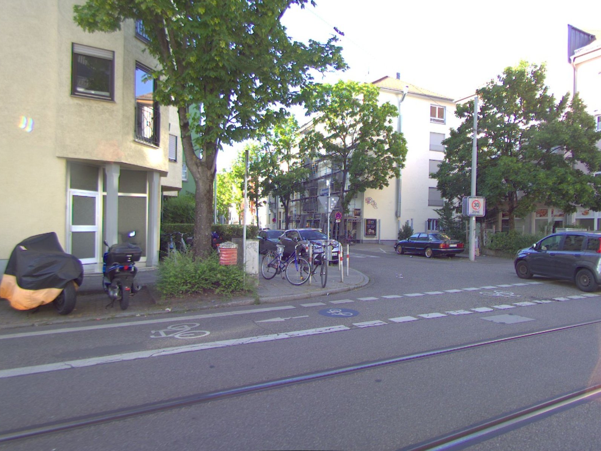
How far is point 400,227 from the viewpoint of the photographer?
100 ft

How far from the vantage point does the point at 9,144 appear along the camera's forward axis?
883cm

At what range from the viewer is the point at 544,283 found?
1012 cm

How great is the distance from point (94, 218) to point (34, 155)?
3.11 m

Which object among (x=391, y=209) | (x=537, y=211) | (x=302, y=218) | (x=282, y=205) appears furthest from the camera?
(x=282, y=205)

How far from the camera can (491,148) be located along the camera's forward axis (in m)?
27.2

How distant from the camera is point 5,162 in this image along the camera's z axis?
8.80m

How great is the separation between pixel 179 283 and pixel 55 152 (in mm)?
4844

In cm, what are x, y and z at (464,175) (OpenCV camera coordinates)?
(1047, -307, 2356)

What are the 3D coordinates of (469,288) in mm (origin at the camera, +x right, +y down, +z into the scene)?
(4223, 1507, 9165)

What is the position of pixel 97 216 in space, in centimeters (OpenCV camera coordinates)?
(-646, -28, 1187)

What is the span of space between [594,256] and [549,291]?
1517 mm

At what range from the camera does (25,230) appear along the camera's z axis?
9001mm

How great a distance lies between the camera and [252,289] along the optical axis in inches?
323

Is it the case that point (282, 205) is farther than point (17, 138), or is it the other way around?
point (282, 205)

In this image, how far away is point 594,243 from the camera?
30.6ft

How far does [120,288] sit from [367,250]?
716 inches

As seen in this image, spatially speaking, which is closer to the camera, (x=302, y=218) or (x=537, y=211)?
(x=537, y=211)

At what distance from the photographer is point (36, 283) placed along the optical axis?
6010 millimetres

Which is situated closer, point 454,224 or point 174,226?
point 174,226

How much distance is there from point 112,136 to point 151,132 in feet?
4.45

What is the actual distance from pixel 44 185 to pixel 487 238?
21131mm

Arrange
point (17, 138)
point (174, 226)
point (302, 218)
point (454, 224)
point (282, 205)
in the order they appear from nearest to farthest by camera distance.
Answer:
point (17, 138) → point (174, 226) → point (454, 224) → point (302, 218) → point (282, 205)
